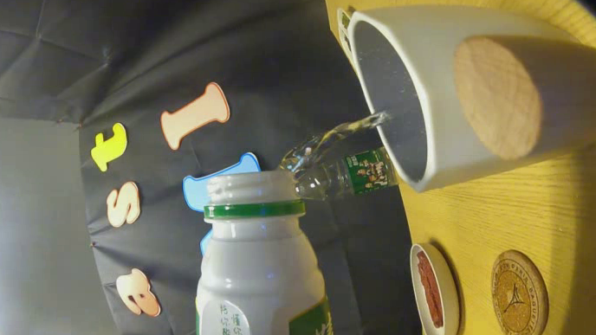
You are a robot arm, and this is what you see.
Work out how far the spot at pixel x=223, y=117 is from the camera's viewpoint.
approximately 36.7 inches
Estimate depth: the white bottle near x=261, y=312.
approximately 3.1 inches
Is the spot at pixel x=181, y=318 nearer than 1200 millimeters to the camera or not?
yes
